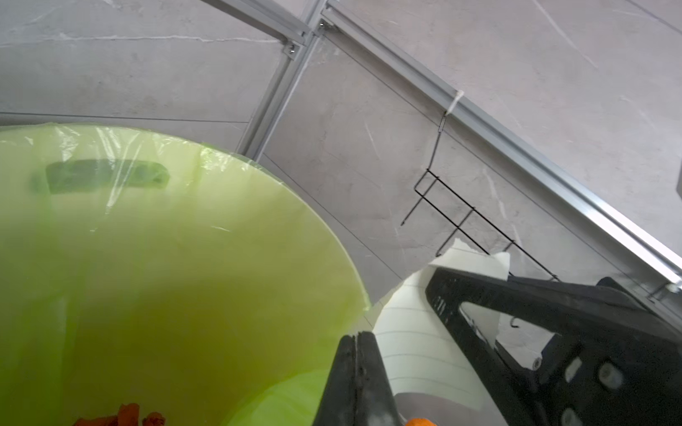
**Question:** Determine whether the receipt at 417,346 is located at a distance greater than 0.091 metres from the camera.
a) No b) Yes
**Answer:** b) Yes

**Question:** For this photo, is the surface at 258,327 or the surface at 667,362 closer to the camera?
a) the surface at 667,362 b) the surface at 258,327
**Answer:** a) the surface at 667,362

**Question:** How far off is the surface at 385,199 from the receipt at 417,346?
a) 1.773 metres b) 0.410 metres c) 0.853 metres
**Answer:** b) 0.410 metres

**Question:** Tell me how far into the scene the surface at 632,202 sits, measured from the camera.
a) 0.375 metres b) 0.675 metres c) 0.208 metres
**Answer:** a) 0.375 metres

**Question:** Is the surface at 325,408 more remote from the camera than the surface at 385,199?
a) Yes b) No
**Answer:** b) No

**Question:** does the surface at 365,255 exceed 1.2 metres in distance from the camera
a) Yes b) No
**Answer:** b) No

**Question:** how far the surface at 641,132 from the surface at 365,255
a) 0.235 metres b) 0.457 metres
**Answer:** b) 0.457 metres

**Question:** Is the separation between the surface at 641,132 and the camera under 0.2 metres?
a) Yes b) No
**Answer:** b) No

